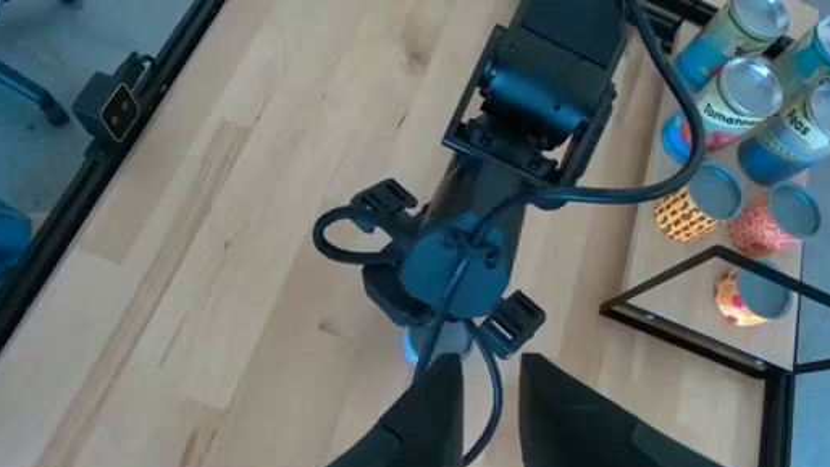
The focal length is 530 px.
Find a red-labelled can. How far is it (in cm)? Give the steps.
Pixel: (777, 223)
Edges: (759, 198), (789, 246)
Size in the image = sqrt((789 - 759)**2 + (246 - 198)**2) = 57 px
Physical size ~ 5.7 cm
Depth = focal length * physical size / size in the image = 530 * 5.7 / 57 = 53.0 cm
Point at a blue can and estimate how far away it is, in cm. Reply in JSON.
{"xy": [827, 54], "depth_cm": 55.5}
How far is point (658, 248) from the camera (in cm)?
55.1
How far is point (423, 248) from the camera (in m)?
0.289
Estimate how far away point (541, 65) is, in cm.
28.4
